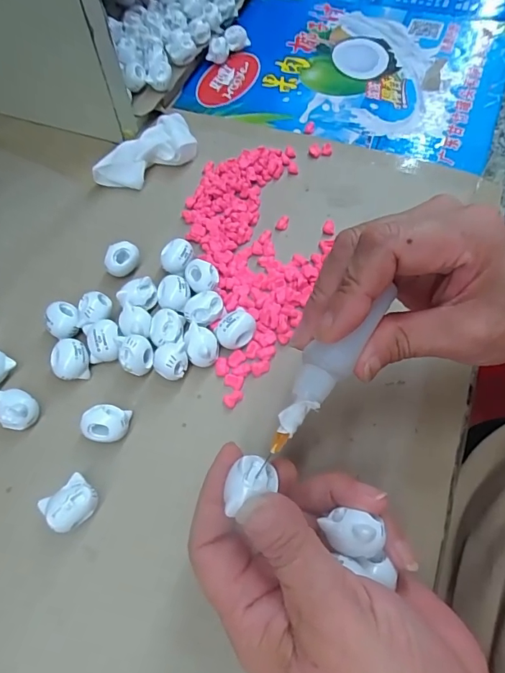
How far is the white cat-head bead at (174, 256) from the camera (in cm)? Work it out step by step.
Opposite edges: (177, 238), (177, 274)
Physical size ≈ 2.6 cm
Size in pixels = 274 − 238 = 36 px
Focal length ≈ 450 px
Depth = focal length × physical size / size in pixels = 450 × 2.6 / 36 = 32.5 cm
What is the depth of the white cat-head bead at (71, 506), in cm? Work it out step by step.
Opposite edges: (46, 524), (93, 487)
Physical size ≈ 3.1 cm
Size in pixels = √((93 − 46)² + (524 − 487)²) = 60 px
Depth = focal length × physical size / size in pixels = 450 × 3.1 / 60 = 23.2 cm
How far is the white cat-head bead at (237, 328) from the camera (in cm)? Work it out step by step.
Opposite edges: (250, 314), (221, 346)
Physical size ≈ 2.7 cm
Size in pixels = √((250 − 221)² + (346 − 314)²) = 43 px
Depth = focal length × physical size / size in pixels = 450 × 2.7 / 43 = 28.3 cm
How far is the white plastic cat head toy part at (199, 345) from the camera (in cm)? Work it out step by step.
Opposite edges: (195, 322), (195, 366)
Physical size ≈ 2.7 cm
Size in pixels = 366 − 322 = 44 px
Depth = focal length × physical size / size in pixels = 450 × 2.7 / 44 = 27.6 cm
